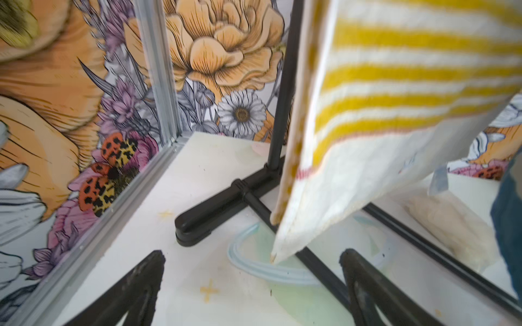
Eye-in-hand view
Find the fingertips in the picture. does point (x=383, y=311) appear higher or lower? Lower.
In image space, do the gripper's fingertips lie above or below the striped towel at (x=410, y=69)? Below.
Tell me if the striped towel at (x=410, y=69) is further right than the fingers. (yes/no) Yes.
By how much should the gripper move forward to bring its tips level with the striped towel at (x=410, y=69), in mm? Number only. 60
